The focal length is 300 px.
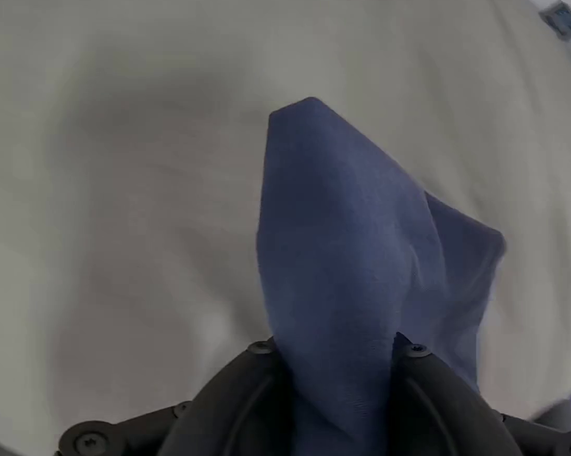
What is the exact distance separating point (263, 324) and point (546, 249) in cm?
35.0

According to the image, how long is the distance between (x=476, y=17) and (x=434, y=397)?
48.8 cm

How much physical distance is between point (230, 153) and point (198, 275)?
0.068 m

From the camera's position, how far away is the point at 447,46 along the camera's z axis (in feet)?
0.817

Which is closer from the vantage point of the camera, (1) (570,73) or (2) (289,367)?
(2) (289,367)

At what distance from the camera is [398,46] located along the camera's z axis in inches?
8.60

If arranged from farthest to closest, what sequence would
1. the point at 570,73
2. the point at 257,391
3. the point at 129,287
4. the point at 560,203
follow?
the point at 570,73, the point at 560,203, the point at 129,287, the point at 257,391

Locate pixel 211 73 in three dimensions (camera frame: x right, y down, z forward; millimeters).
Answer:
(-48, -91, 162)

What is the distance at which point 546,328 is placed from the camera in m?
0.256

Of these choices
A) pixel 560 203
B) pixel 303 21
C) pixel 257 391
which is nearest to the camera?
pixel 257 391

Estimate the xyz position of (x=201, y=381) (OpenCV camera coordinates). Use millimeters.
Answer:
(-47, 81, 144)

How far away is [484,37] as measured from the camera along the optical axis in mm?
291

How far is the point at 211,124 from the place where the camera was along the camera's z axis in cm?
16.0

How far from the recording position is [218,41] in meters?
0.165

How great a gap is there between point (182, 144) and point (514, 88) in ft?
1.396

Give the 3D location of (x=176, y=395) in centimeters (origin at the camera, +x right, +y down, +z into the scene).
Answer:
(-6.2, 8.9, 13.9)

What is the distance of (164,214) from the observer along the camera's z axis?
0.148m

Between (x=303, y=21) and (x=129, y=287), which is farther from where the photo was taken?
(x=303, y=21)

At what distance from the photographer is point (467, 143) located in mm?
232

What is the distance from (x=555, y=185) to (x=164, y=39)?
491 millimetres

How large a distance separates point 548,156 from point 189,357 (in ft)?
1.608

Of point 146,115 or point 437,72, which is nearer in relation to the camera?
point 146,115

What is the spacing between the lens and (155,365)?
13.8 cm
